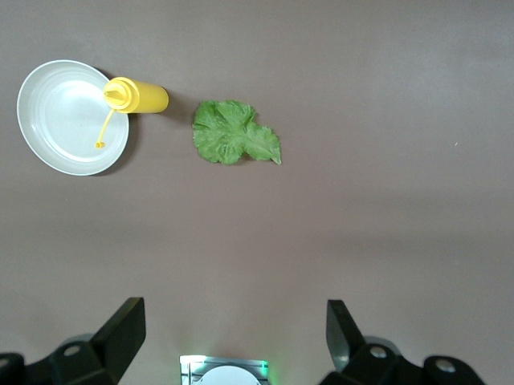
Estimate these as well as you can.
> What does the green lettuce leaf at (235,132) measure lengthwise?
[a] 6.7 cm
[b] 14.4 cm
[b]
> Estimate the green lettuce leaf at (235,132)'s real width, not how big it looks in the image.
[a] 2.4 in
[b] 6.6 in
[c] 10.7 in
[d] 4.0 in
[d]
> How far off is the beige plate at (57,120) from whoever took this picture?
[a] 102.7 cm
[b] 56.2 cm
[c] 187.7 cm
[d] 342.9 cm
[b]
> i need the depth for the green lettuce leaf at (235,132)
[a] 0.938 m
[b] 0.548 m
[b]
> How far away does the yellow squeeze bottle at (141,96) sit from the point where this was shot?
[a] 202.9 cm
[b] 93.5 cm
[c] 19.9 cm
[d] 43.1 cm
[d]
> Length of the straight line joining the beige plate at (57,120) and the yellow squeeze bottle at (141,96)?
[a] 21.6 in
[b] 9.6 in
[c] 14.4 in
[b]
